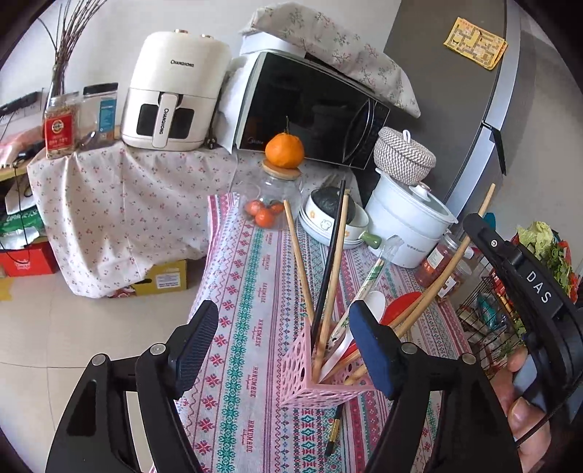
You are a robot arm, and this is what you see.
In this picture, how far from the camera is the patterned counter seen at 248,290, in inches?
13.4in
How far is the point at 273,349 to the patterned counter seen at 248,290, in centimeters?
10.2cm
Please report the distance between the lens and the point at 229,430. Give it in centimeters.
17.6cm
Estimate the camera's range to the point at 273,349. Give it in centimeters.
27.9cm
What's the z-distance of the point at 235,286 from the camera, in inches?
13.4in
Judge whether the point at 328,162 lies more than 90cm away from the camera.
no
